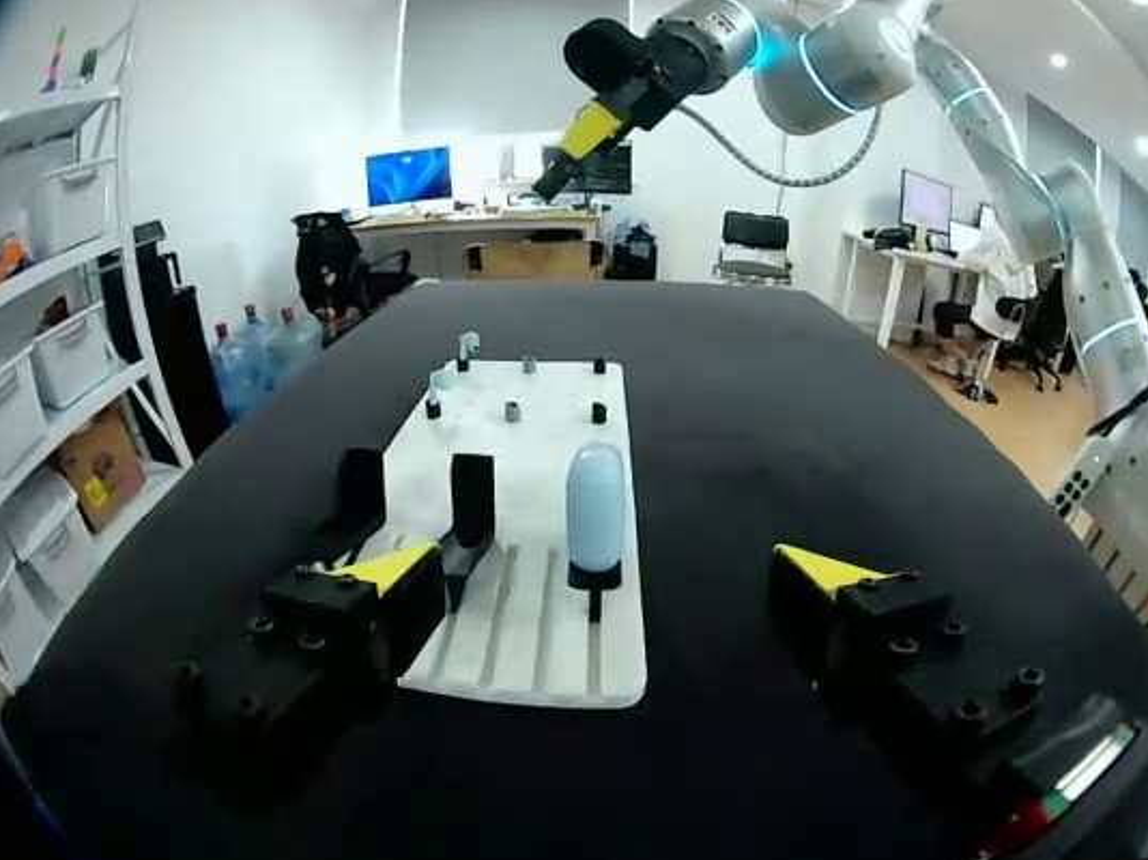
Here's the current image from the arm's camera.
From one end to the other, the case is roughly 2.3 inches.
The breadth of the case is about 0.9 inches.
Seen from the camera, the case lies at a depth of 6.5 inches.
